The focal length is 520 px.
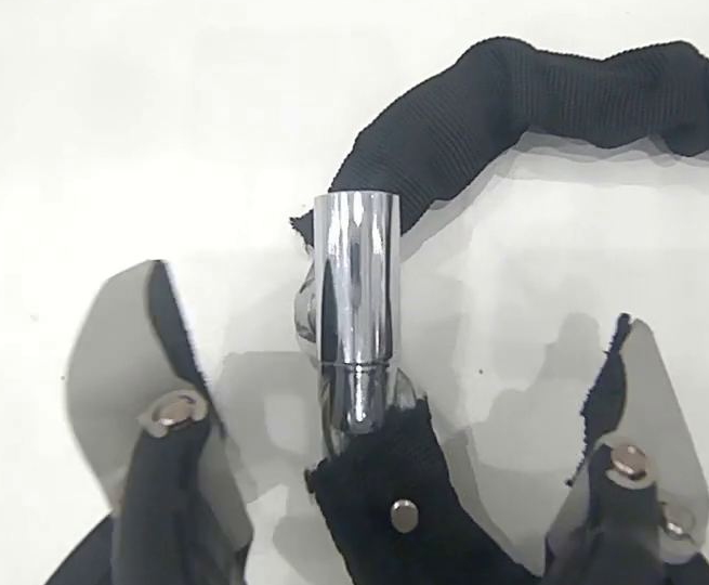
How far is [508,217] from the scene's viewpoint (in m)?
0.143

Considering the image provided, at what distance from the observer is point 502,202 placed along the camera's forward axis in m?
0.145

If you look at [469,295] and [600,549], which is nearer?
[600,549]

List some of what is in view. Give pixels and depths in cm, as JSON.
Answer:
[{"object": "lock", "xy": [354, 300], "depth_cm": 10.5}]

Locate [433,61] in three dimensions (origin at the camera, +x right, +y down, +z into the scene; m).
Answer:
(0.024, -0.071, 0.160)

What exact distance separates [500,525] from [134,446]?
8.6 centimetres

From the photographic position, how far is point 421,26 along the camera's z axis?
6.47 inches

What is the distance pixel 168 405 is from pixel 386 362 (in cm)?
4.3

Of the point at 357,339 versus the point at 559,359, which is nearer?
the point at 357,339

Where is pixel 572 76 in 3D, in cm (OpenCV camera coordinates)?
(5.5, -5.4, 12.9)

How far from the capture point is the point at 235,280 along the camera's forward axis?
148 mm

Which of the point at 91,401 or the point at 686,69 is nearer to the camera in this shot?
the point at 91,401

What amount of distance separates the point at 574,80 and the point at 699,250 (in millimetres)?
56

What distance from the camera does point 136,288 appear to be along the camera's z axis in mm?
104

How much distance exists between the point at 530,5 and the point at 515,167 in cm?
5.7

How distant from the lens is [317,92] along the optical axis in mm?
162

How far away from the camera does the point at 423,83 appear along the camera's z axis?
0.460 feet

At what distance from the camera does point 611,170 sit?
14.3cm
